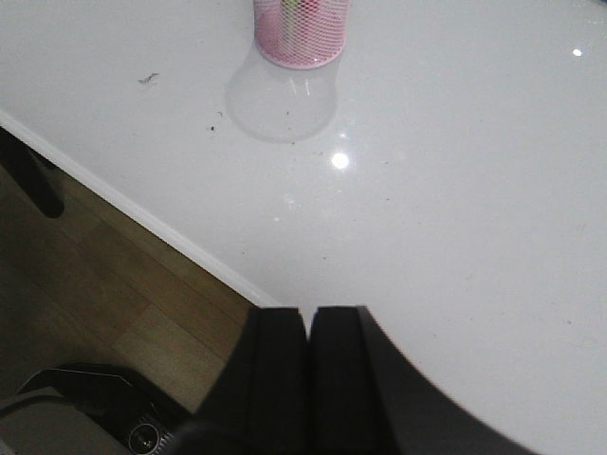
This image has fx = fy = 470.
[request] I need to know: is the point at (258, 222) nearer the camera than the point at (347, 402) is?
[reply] no
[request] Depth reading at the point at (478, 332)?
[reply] The point at (478, 332) sits about 30.5 centimetres away.
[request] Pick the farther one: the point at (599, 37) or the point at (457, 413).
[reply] Looks like the point at (599, 37).
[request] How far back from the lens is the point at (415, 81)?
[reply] I'd say 40.3 centimetres.
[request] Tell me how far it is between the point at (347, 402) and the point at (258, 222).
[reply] Somewhere around 25.7 centimetres.
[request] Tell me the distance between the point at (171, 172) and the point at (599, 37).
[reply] approx 40.9 centimetres
